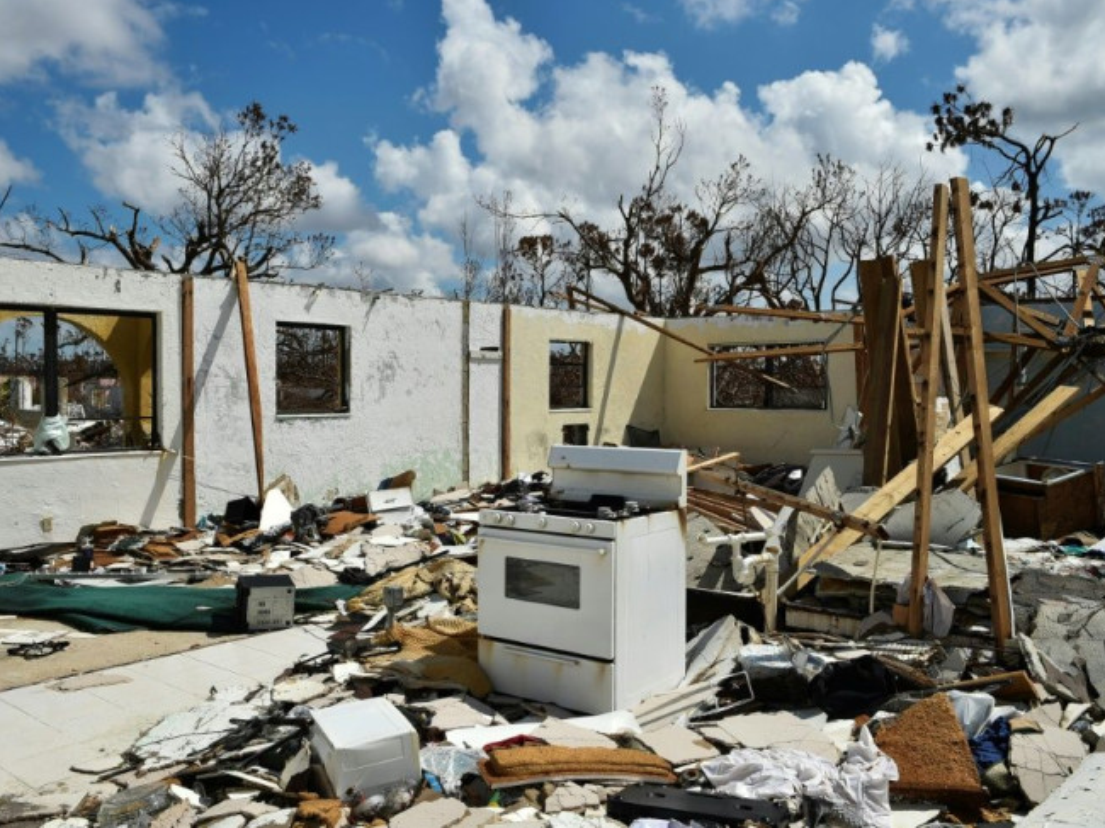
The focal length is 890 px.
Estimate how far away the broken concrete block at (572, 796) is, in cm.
391.8
